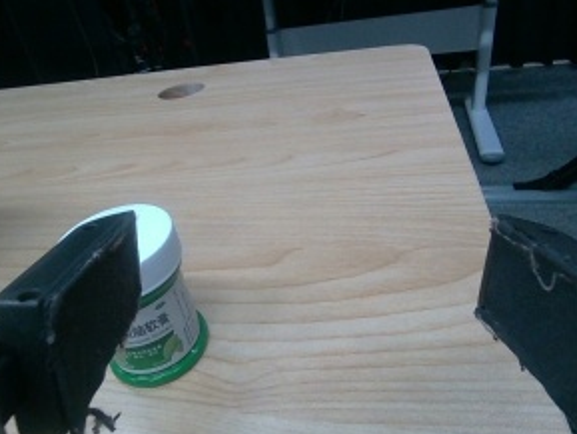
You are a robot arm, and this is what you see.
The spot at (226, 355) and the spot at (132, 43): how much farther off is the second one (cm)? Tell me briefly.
It's 158.5 cm farther away.
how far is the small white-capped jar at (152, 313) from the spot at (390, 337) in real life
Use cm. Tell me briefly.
Looks like 8.6 cm.
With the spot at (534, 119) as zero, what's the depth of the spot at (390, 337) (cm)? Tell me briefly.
Around -155.0 cm, I think.
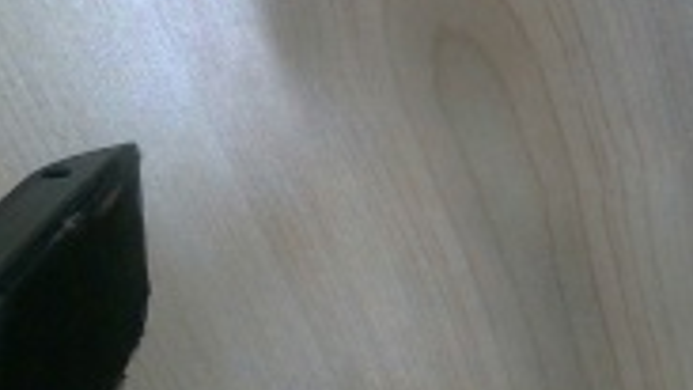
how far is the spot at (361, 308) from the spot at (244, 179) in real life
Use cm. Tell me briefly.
Looks like 3.5 cm.
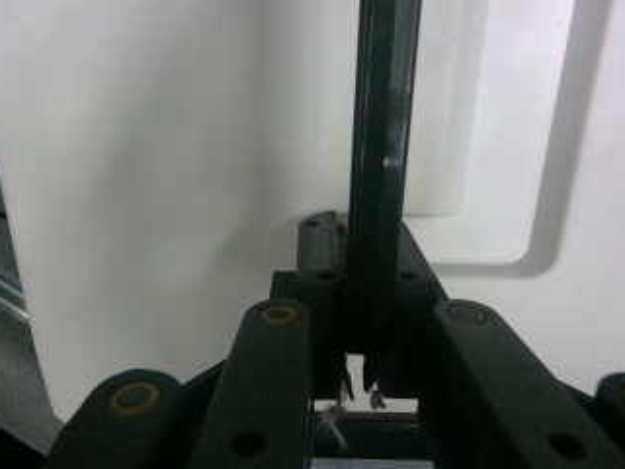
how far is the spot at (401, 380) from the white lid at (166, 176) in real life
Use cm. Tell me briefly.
Looks like 11.9 cm.
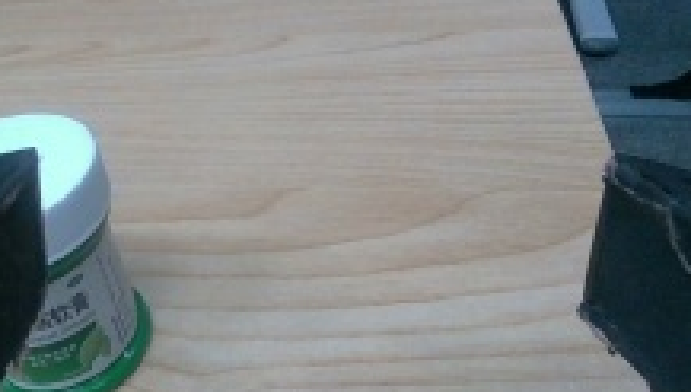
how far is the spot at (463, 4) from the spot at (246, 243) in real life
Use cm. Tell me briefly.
Looks like 15.8 cm.
